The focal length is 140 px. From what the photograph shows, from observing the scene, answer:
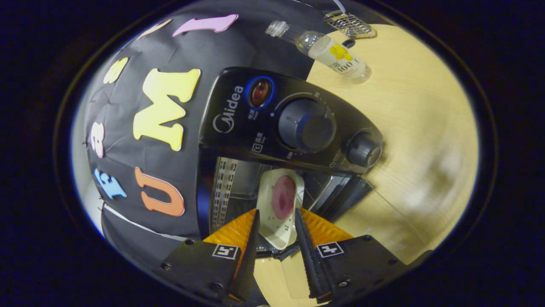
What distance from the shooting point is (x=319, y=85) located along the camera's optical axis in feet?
0.98

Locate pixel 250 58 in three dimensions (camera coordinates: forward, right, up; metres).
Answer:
(0.348, -0.079, 0.389)

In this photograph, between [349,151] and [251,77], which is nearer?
[251,77]

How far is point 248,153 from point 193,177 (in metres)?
0.57

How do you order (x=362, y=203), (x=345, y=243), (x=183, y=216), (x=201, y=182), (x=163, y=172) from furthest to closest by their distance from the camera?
(x=183, y=216), (x=163, y=172), (x=362, y=203), (x=201, y=182), (x=345, y=243)

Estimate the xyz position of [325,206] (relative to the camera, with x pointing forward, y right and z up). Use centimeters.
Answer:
(16.9, 7.3, -7.8)

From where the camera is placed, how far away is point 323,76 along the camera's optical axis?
288mm

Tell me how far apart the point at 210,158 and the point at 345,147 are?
0.349 ft

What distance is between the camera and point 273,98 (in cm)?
7.1

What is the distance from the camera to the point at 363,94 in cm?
17.2

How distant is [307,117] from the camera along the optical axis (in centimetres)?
6.7

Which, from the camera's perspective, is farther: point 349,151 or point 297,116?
point 349,151

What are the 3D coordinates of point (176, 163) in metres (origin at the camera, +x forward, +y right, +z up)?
(0.474, -0.410, -0.029)

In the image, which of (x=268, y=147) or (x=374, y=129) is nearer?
(x=268, y=147)

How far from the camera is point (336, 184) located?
0.15m

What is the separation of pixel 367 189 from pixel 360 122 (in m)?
0.10

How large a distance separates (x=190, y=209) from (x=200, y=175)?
71.5 cm

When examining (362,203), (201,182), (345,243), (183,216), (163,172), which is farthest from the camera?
(183,216)

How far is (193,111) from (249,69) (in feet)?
1.53

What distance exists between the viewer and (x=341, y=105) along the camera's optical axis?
8.7 centimetres

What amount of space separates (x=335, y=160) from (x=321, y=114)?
0.06 m

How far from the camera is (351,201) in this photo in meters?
0.15

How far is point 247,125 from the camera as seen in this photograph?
7.4cm
